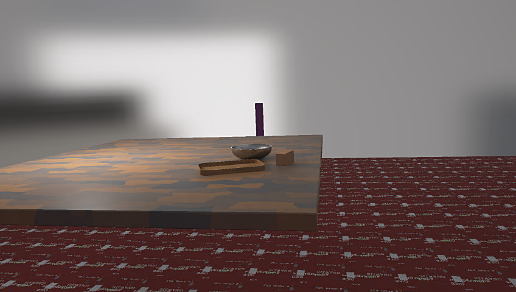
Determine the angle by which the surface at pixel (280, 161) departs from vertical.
0 deg.
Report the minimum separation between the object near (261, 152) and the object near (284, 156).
6 centimeters.
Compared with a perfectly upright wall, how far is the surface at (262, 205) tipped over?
90 deg.
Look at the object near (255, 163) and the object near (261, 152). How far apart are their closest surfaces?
3 centimeters.
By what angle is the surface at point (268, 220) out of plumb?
0 deg.
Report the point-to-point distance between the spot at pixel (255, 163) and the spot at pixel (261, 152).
6 centimeters.
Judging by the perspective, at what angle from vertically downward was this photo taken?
82 deg.
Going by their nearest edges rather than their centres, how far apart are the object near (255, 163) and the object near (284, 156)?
4 centimeters.
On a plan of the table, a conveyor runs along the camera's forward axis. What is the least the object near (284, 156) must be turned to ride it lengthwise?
25 deg.
